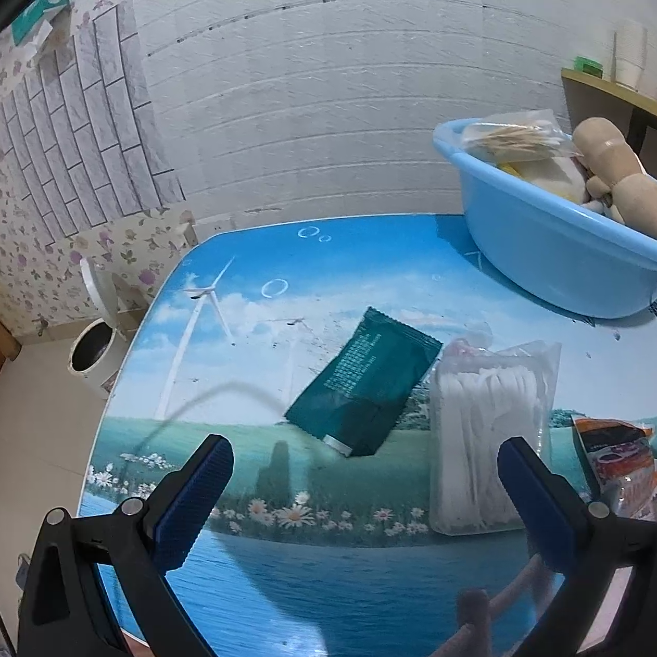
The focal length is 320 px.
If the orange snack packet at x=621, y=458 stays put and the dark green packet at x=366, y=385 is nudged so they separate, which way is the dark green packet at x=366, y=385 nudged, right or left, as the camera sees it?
left
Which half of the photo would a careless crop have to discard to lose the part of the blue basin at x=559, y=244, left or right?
right
